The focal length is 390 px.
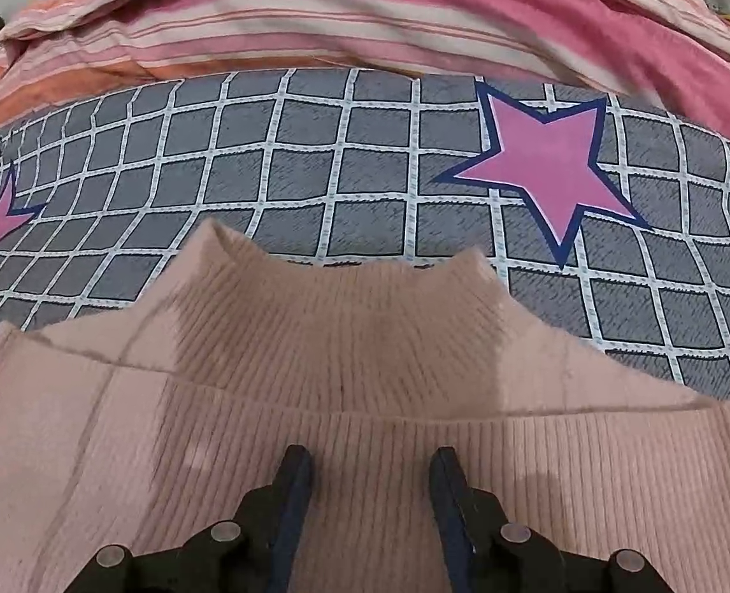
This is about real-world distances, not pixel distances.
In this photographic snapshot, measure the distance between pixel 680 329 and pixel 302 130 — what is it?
0.767 ft

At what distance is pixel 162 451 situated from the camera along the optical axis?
0.108 metres

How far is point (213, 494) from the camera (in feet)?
0.330

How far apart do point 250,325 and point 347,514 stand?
0.077m

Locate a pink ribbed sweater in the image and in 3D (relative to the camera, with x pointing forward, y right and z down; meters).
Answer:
[364, 385], at (0.130, 0.000, 0.030)

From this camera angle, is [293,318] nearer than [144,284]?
Yes

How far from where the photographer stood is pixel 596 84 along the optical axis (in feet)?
0.644

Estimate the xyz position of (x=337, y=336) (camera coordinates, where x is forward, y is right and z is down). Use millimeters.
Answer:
(144, -10, 15)

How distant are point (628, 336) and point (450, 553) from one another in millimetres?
129

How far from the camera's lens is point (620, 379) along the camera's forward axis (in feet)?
0.398

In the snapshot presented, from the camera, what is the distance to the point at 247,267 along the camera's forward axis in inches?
6.14

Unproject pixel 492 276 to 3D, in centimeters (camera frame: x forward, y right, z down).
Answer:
(15.4, 5.1, -0.9)

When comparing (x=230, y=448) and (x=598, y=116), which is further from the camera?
(x=598, y=116)

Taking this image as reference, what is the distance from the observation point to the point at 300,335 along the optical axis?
14.3cm

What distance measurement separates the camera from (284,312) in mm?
150

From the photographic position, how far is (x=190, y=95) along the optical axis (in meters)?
0.235

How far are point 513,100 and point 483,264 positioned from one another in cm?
12.8

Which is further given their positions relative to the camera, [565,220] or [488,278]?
[565,220]
